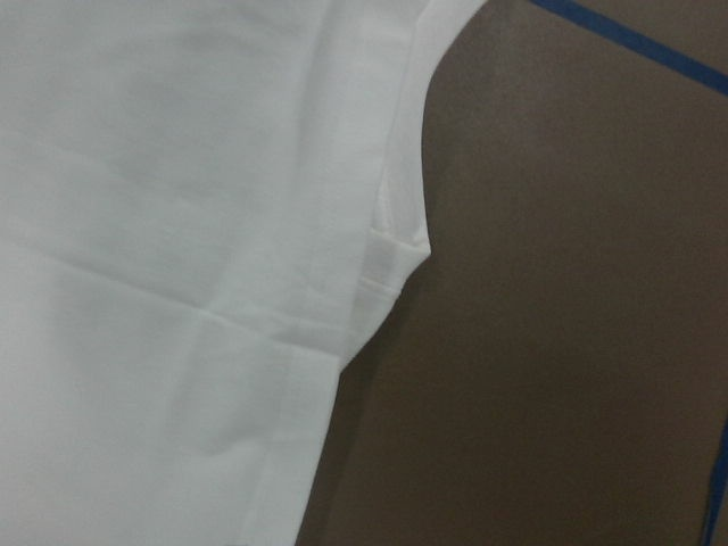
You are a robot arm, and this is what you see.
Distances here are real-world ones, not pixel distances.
Q: distance between point 46,331 and point 180,192?
Around 7.6cm
Q: distance between point 149,167 and point 302,221?
Around 6.6cm
Q: distance between point 653,209 and point 11,88?
Around 29.3cm
Where along the depth axis is point 149,167, counting from the camera?
Around 21.8cm
